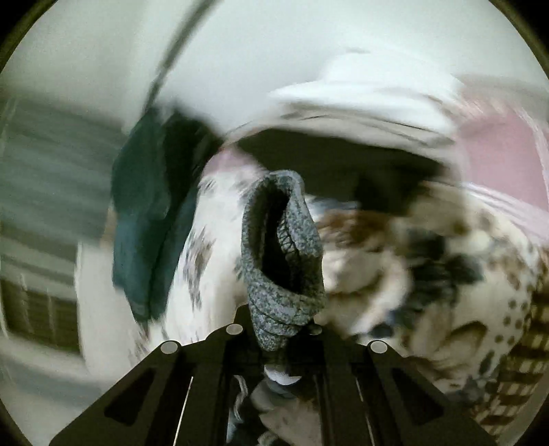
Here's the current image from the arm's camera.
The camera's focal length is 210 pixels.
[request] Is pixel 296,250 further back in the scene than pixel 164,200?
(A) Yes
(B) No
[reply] B
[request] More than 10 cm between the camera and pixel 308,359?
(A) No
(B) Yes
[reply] A
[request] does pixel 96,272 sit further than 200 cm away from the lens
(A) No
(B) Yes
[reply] A
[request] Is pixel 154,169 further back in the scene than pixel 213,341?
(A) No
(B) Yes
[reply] B
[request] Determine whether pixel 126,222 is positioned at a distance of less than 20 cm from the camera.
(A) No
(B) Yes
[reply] A
